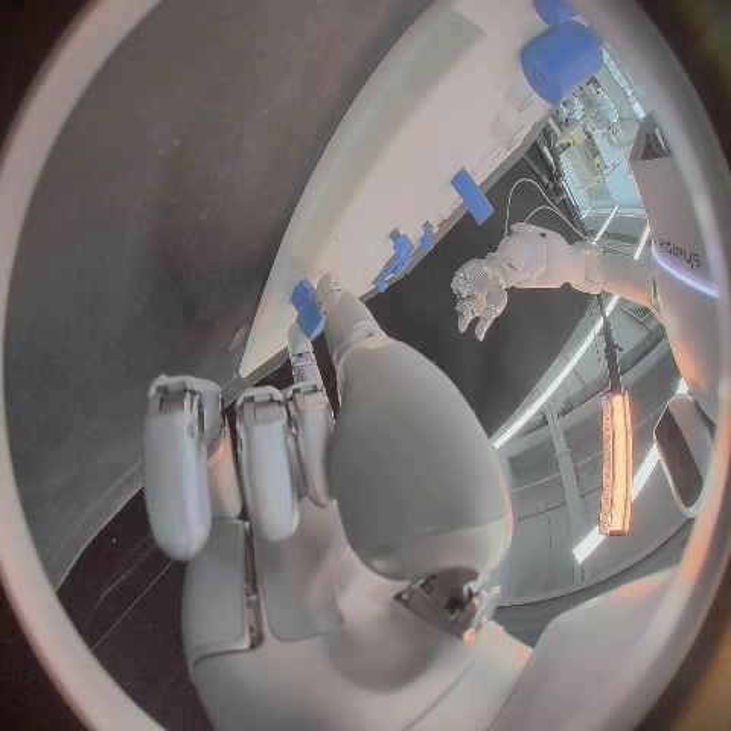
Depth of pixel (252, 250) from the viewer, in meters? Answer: I'd say 0.071 m.
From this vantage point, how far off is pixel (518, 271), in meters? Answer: That's 0.304 m.
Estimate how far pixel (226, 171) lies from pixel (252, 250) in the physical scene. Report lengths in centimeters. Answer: It comes to 3.5 cm.
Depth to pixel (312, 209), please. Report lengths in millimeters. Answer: Close to 70 mm.
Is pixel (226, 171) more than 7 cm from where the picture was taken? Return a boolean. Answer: false
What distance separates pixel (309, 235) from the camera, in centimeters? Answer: It's about 7.7 cm away.
